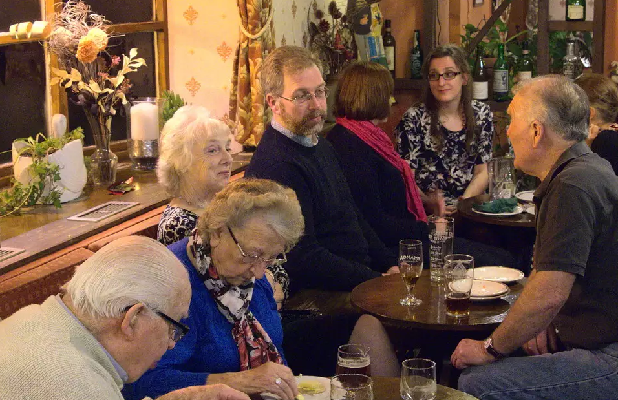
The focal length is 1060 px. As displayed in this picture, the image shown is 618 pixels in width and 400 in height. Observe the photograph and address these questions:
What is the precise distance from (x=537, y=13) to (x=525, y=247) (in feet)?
8.36

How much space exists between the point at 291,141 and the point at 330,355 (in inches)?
34.2

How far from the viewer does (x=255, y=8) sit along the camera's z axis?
5.21 m

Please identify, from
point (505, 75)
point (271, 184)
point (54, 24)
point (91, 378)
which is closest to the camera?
point (91, 378)

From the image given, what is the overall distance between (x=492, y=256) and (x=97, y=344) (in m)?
3.14

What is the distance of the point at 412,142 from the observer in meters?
5.46

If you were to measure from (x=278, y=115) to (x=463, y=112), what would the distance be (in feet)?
5.41

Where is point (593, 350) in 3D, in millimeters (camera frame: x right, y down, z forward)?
(858, 453, 3184)

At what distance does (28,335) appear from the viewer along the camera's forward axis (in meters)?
1.96

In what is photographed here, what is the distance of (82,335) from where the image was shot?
2.00 metres

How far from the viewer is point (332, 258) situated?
4002 millimetres

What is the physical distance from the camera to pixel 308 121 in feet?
13.4

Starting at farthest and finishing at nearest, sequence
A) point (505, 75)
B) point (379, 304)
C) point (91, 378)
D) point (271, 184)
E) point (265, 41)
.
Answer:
point (505, 75), point (265, 41), point (379, 304), point (271, 184), point (91, 378)

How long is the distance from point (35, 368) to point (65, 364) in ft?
0.18

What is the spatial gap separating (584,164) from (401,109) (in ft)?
13.5

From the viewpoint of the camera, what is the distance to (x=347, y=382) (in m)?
2.36

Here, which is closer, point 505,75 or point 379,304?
point 379,304

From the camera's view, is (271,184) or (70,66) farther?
(70,66)

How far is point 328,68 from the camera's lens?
6546mm

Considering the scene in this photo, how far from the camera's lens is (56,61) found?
15.1 feet

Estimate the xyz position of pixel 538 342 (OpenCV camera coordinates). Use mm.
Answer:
(758, 470, 3497)

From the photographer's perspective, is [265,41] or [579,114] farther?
[265,41]

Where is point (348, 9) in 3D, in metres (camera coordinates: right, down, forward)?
(0.26, -1.23, 6.82)
